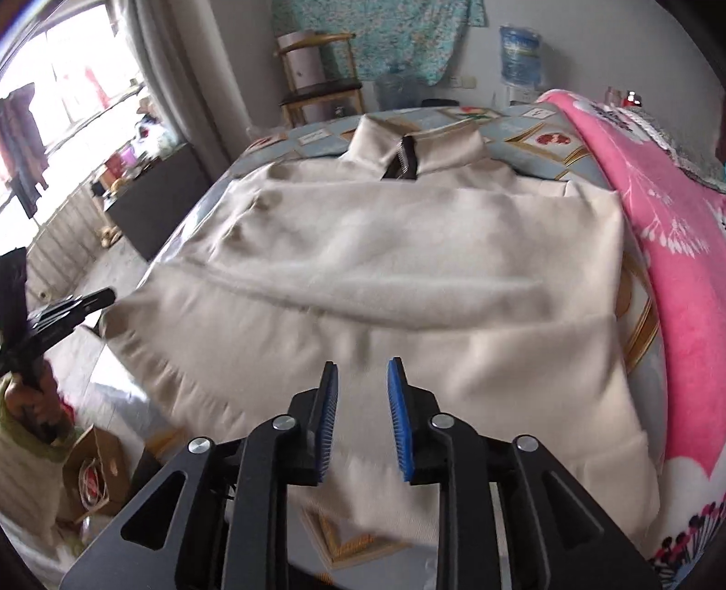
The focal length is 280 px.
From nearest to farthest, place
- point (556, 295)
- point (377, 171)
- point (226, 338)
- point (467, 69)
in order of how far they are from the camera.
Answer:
point (556, 295) < point (226, 338) < point (377, 171) < point (467, 69)

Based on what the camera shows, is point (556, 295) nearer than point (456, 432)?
No

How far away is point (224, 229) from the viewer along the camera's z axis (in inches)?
11.48

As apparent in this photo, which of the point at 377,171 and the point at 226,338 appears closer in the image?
the point at 226,338

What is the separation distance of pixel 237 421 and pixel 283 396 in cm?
3.6

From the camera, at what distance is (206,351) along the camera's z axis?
19.8cm

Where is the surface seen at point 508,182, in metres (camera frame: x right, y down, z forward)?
(0.171, -0.133, 0.283)

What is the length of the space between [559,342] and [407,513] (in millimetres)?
130

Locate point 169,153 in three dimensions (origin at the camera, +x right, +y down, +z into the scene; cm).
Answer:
(-101.6, -75.5, 108.9)

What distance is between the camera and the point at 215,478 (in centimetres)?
5.7

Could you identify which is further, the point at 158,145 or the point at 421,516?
the point at 158,145

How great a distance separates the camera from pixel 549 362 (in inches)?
5.30

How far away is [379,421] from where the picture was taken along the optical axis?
151 millimetres

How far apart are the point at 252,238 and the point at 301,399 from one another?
0.747 ft

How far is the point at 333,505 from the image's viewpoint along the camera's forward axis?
121mm

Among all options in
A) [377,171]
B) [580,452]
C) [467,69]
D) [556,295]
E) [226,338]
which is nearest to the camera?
[580,452]

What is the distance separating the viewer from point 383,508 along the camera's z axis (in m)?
0.119

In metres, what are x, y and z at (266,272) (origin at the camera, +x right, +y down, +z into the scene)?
(-0.081, -0.019, 0.229)

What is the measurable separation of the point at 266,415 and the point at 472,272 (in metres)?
0.172

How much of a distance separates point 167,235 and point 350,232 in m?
1.485

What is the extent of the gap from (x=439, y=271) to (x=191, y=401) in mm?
208

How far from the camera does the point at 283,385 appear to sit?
172 millimetres

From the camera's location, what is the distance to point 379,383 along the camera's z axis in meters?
0.167
